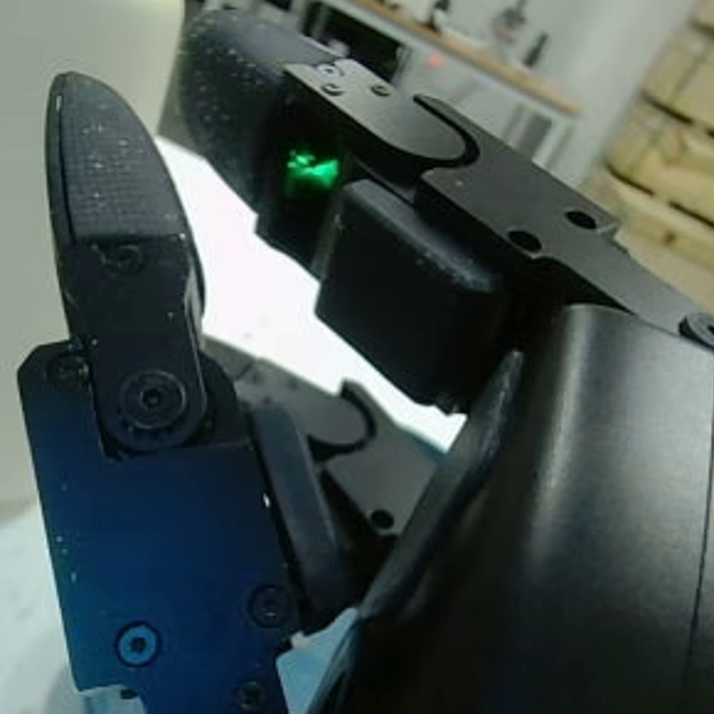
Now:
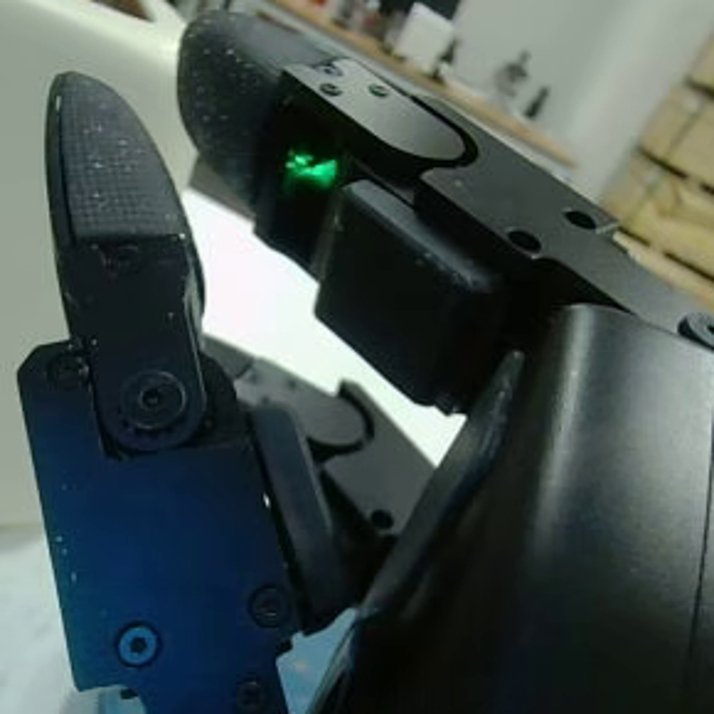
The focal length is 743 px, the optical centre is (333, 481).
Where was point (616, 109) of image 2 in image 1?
[618, 54]
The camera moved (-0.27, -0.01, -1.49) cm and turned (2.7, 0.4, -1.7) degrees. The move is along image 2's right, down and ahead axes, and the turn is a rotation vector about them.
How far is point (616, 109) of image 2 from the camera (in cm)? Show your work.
In image 1: (618, 54)
Lens distortion: small
Corrected for the turn = (618, 54) rotated by (-2.7, -0.4, 1.7) degrees = (617, 109)
Shift in x = 617 - 616 = 1 px, too small to triangulate
Depth by eye ~ 266.5 cm
